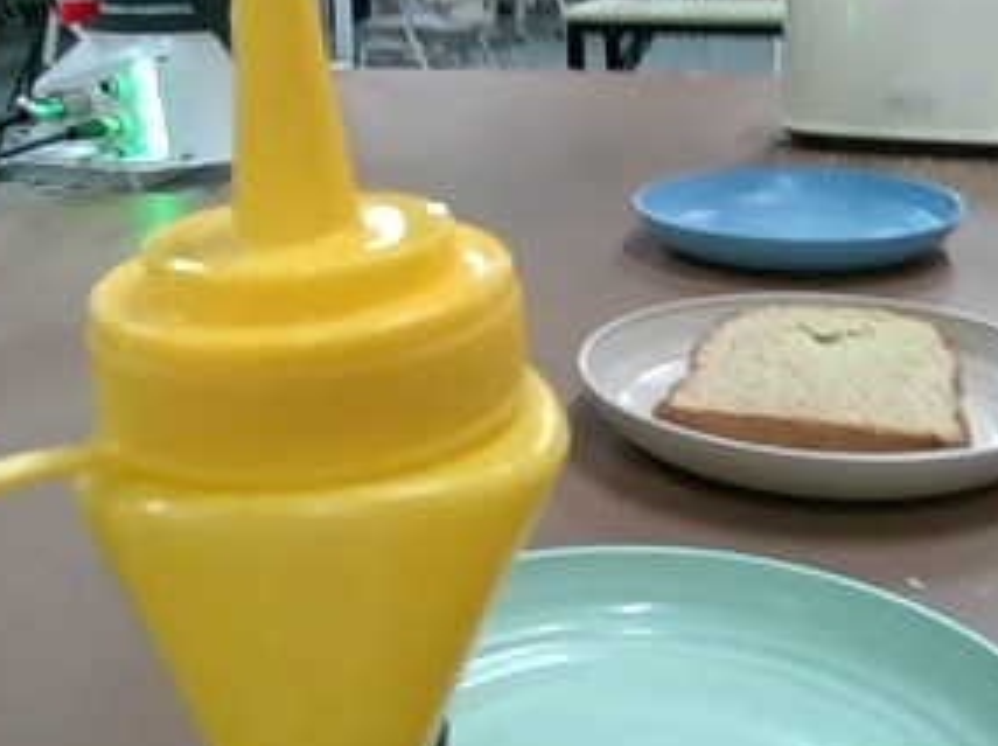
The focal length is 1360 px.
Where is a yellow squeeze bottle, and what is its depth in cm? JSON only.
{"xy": [327, 453], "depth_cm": 10.9}
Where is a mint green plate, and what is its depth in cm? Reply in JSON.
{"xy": [779, 740], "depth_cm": 33.7}
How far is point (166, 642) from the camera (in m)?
0.12
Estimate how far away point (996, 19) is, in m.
1.10
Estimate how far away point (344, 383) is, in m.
0.11
